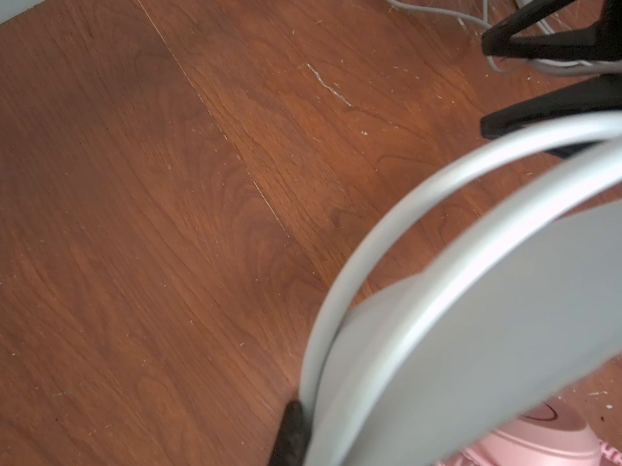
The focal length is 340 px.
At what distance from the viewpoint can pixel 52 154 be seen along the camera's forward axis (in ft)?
0.899

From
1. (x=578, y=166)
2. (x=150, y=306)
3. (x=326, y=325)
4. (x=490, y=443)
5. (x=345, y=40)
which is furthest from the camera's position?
(x=345, y=40)

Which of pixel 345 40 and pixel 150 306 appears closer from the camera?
pixel 150 306

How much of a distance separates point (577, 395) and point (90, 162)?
1.496 ft

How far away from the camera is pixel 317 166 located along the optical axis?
0.969 ft

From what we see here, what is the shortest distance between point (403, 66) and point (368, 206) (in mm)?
127

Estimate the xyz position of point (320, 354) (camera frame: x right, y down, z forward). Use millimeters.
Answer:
(2, 28, 84)

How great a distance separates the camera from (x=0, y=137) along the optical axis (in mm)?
271

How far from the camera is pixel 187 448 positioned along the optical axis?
0.270 m

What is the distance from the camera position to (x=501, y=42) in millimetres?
209

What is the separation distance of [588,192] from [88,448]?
336 mm

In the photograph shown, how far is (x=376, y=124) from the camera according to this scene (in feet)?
0.997

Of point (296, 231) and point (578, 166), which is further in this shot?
point (296, 231)

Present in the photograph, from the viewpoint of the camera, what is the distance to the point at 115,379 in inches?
10.56

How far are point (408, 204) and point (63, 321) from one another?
0.290 meters

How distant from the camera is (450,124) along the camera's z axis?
0.311 meters

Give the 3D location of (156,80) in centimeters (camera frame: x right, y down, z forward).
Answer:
(-13.0, -12.1, 28.6)

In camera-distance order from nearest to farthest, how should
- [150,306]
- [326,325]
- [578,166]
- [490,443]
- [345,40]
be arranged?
[578,166] < [326,325] < [490,443] < [150,306] < [345,40]

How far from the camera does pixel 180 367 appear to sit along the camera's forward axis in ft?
0.898

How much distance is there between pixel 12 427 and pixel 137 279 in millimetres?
130

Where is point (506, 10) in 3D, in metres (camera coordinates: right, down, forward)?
(0.190, -0.202, 0.326)

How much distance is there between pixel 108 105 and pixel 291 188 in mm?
163
